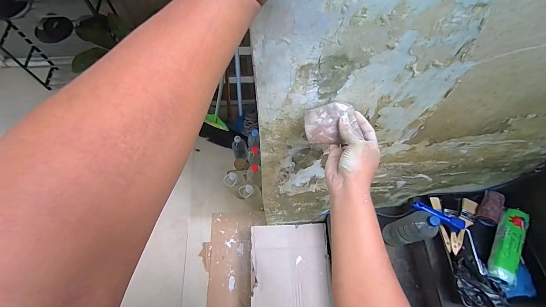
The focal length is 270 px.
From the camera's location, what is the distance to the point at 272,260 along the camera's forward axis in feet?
3.899

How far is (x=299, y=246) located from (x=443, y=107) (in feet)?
2.959

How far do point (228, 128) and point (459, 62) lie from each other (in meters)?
1.298

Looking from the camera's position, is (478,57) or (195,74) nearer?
(195,74)

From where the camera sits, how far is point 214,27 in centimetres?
19.7

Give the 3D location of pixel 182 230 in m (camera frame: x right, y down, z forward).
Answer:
(-0.477, 0.407, 1.416)

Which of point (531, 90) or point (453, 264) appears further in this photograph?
point (453, 264)

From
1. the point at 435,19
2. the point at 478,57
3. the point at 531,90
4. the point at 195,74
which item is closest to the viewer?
the point at 195,74

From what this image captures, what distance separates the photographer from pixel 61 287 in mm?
115

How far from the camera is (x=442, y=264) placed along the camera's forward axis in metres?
0.888

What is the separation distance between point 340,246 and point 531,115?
1.570 feet

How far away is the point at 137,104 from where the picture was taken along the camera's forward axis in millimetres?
148

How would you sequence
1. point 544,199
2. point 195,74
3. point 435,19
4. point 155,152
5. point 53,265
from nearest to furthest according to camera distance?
point 53,265 → point 155,152 → point 195,74 → point 435,19 → point 544,199

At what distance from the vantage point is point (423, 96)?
1.491ft

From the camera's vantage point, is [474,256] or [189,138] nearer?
[189,138]

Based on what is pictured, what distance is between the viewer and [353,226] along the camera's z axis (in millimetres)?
377

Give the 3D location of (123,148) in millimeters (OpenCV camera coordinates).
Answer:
(-76, -3, 135)

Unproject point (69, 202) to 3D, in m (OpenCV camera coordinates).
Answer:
(-0.088, 0.021, 0.115)

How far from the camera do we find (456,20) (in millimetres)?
322

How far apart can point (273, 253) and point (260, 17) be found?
42.46 inches

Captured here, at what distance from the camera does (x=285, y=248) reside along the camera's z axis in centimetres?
120.9

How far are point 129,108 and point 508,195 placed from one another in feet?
3.804
